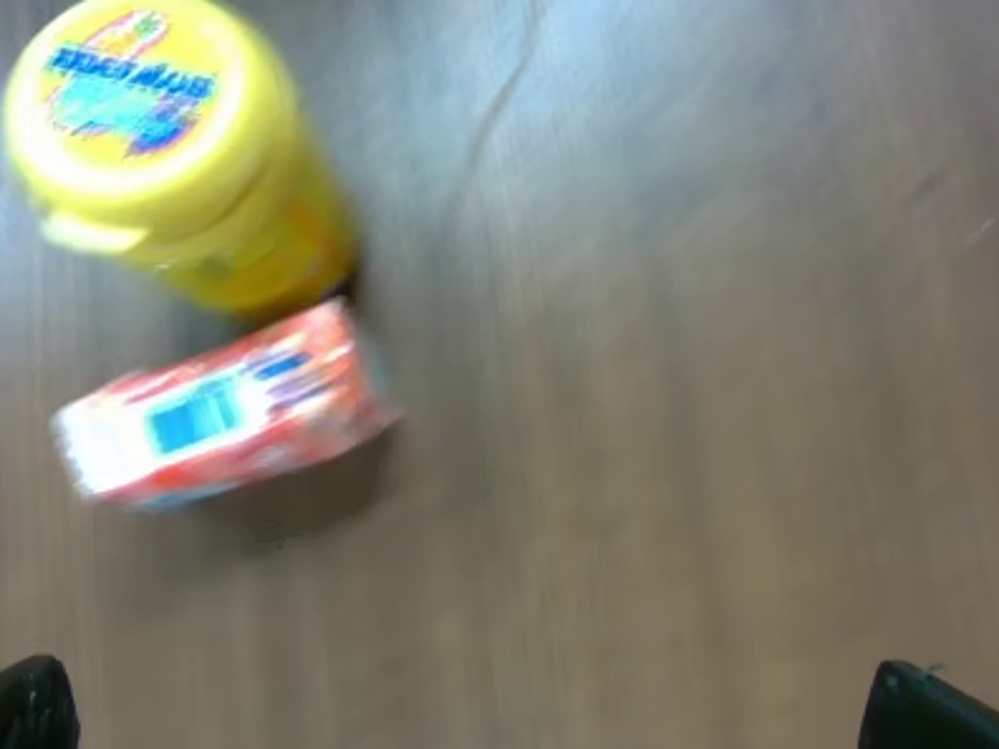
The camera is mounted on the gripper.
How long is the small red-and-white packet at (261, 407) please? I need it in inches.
I'd put the small red-and-white packet at (261, 407) at 3.1 in.

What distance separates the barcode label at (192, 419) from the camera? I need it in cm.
Approximately 20.1 cm.

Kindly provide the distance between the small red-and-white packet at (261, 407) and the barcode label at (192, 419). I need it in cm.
Around 1.7 cm.

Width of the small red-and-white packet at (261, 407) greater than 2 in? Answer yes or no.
no

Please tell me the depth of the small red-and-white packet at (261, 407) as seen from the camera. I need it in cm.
19.9 cm or so.

